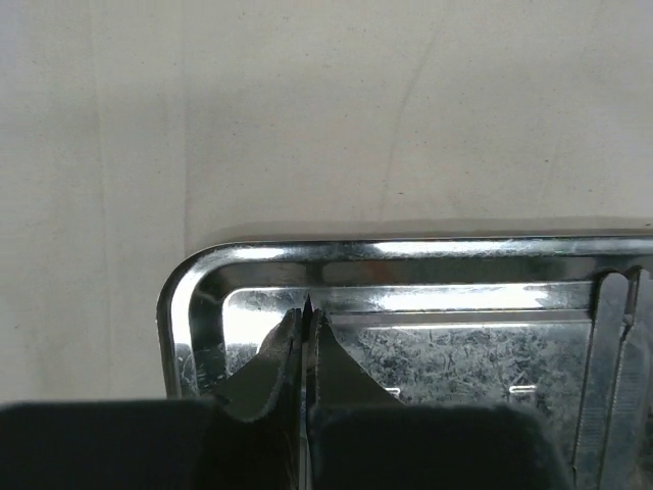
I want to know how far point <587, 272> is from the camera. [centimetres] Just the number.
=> 16.0
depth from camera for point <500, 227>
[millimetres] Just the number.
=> 156
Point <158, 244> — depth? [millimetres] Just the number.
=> 160
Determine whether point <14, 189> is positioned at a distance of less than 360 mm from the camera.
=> yes
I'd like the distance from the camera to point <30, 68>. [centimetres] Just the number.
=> 14.5
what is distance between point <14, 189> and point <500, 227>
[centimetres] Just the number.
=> 19.3
